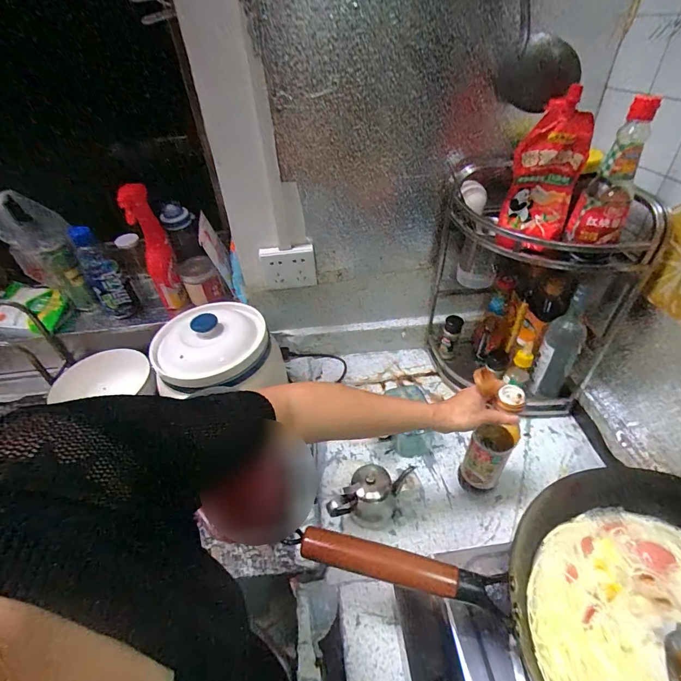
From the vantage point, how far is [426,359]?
3.042 ft

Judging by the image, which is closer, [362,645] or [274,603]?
[362,645]

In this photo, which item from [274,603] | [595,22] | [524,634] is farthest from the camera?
[274,603]

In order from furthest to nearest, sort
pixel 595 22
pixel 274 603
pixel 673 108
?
pixel 274 603
pixel 595 22
pixel 673 108

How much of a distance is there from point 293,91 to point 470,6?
0.28m

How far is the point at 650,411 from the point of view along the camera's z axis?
62.0cm

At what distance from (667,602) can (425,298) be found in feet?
2.04

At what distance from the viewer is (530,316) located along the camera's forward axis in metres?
0.78

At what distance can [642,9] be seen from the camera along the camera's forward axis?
0.55m

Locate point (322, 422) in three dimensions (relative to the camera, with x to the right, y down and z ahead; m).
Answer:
(-0.020, 0.094, 0.442)

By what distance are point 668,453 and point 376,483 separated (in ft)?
1.50

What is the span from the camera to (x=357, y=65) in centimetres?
57.8

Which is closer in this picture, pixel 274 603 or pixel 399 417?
pixel 399 417

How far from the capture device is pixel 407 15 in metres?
0.54

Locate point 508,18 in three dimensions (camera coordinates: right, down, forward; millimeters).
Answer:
(243, -466, 556)

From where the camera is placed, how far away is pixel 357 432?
1.536 feet

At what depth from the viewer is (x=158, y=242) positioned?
81.1 centimetres

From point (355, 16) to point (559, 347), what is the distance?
25.04 inches

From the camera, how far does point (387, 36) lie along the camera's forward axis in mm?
556

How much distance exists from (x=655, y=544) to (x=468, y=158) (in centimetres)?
62.2

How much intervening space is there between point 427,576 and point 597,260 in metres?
0.50

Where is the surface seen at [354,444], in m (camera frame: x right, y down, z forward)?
(0.028, 0.207, 0.768)

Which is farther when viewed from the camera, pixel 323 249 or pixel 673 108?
pixel 323 249
